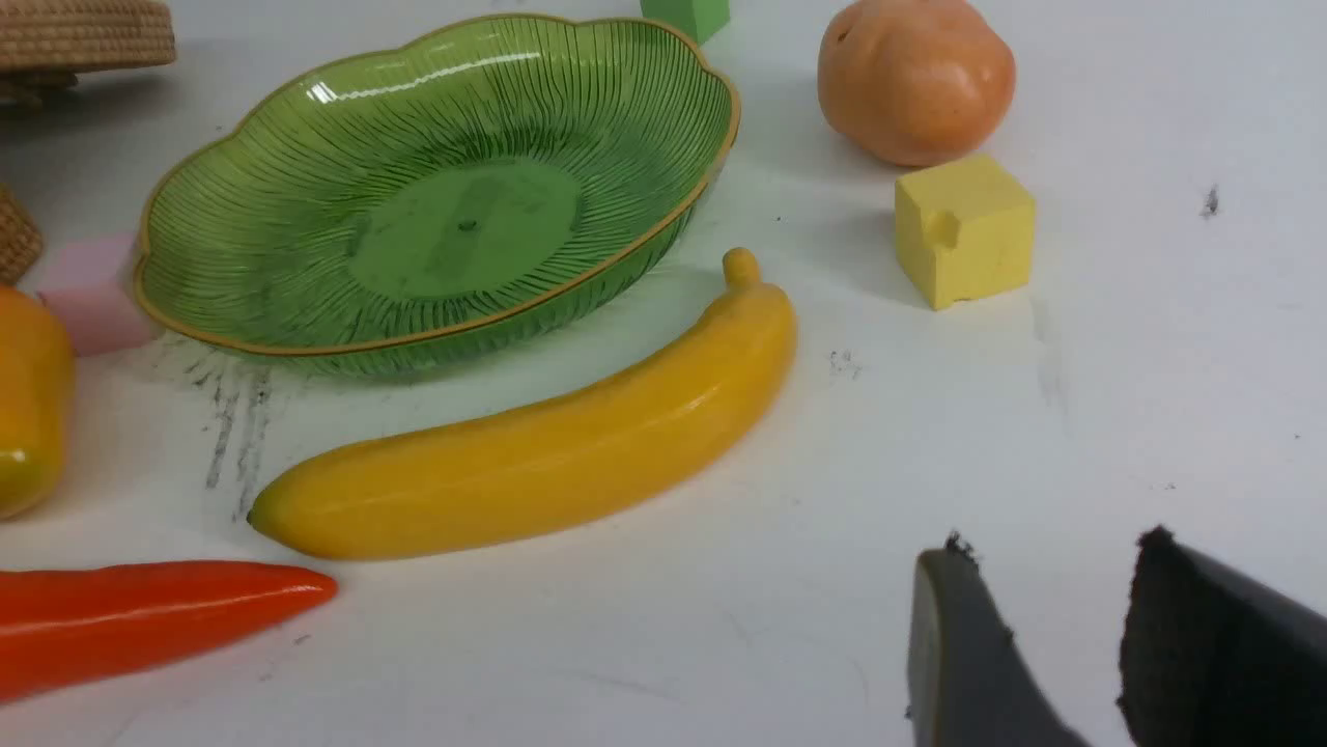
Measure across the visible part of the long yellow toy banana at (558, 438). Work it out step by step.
Physical size: about 16.3 cm
Edge pixels: (319, 557), (797, 321)
Size in the image = sqrt((797 - 319)^2 + (557 - 321)^2) = 533 px
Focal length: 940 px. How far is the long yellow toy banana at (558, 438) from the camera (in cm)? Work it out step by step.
Distance from the camera = focal length * physical size / size in the image = 940 * 16.3 / 533 = 28.7 cm
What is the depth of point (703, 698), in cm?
23.9
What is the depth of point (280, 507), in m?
0.278
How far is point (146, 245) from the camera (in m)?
0.374
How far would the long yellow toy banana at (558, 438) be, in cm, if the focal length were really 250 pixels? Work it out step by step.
Distance from the camera = focal length * physical size / size in the image = 250 * 16.3 / 533 = 7.6 cm
